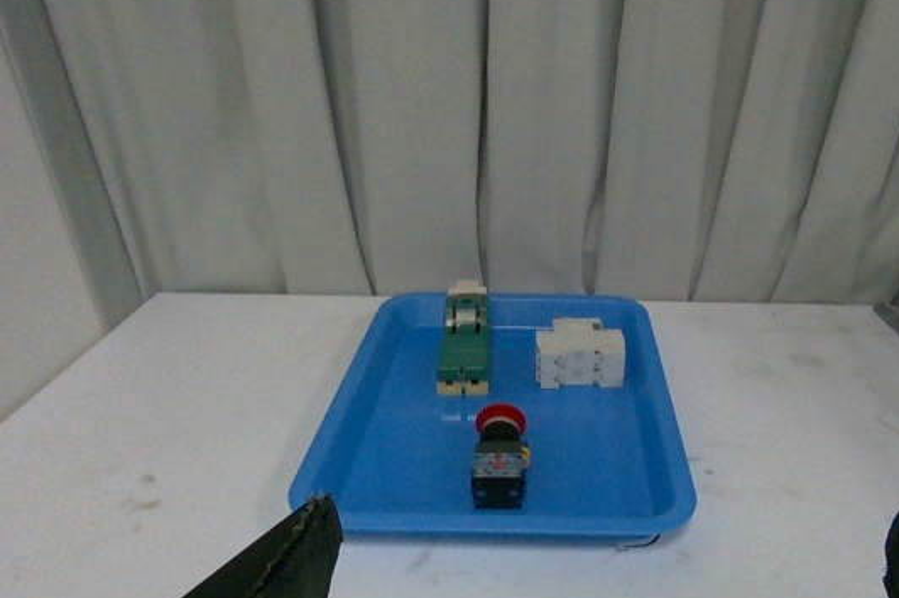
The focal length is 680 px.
tool tip to the blue tray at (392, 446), distance please
About 43.8 cm.
